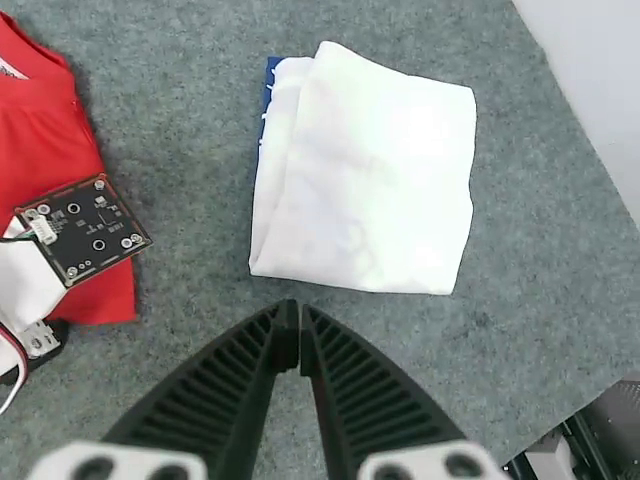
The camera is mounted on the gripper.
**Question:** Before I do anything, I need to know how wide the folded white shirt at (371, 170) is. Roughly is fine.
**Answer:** 15 cm

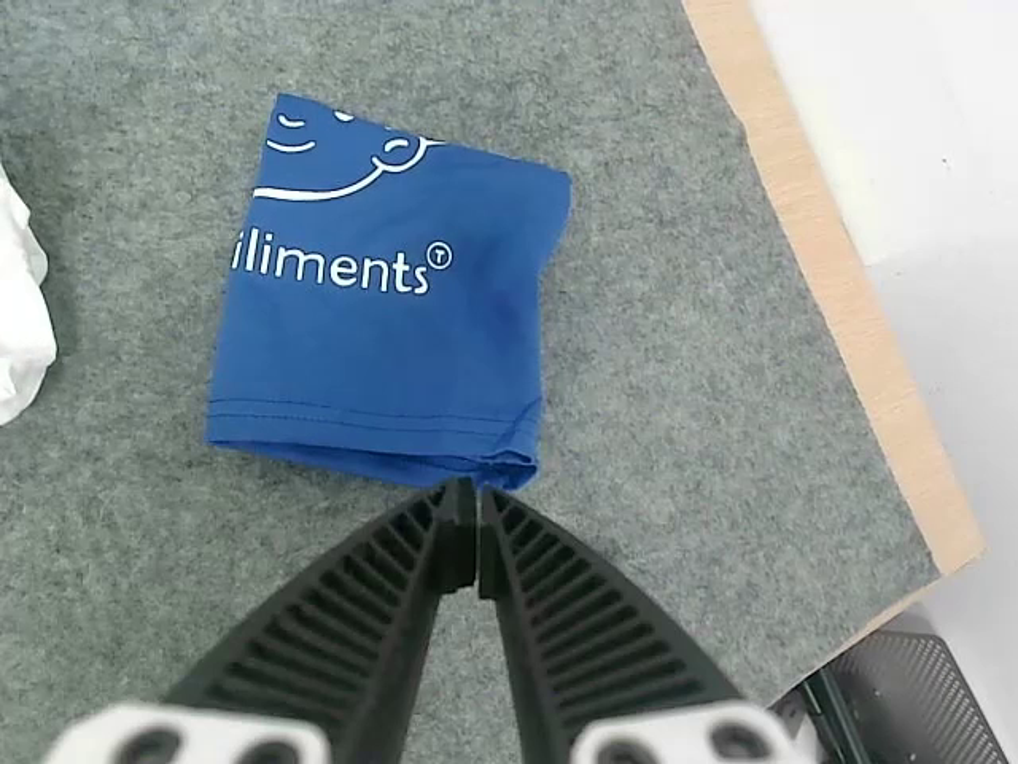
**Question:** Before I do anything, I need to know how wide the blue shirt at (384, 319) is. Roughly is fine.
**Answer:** 13 cm

